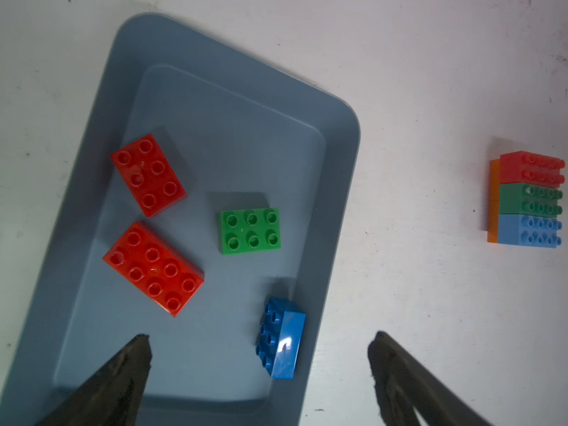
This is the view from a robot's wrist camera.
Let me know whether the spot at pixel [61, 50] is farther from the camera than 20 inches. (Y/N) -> N
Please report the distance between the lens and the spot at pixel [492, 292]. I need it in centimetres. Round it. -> That's 32 centimetres.
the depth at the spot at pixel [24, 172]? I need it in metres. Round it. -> Somewhere near 0.15 metres.
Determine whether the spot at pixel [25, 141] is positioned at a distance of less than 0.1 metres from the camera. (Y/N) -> N
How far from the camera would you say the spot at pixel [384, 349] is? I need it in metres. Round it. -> That's 0.09 metres.
